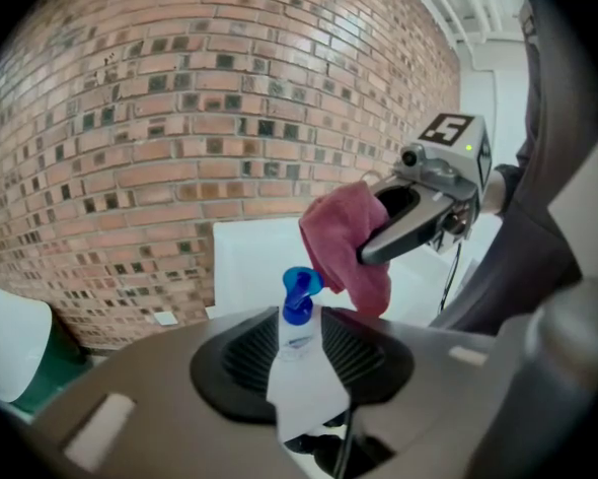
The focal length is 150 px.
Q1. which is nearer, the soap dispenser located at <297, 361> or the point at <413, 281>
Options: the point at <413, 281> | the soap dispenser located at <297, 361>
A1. the soap dispenser located at <297, 361>

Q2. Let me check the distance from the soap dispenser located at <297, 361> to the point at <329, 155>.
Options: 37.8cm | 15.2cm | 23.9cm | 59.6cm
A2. 59.6cm

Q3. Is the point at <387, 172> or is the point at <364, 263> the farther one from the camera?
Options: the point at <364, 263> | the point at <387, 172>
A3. the point at <387, 172>

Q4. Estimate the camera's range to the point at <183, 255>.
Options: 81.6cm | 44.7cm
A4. 44.7cm

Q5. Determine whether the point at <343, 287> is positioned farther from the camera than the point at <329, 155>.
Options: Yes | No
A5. No

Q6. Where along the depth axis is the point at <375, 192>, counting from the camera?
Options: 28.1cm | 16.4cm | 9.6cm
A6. 16.4cm

